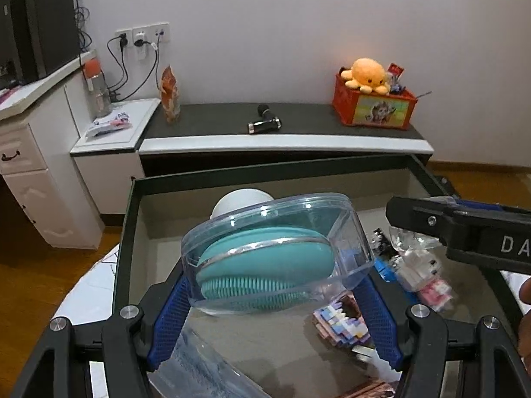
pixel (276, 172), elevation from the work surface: 4.6 cm
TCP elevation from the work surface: 8.0 cm
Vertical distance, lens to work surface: 19.5 cm
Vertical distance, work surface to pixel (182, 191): 3.9 cm
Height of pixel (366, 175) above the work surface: 3.4 cm
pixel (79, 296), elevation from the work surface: 0.0 cm
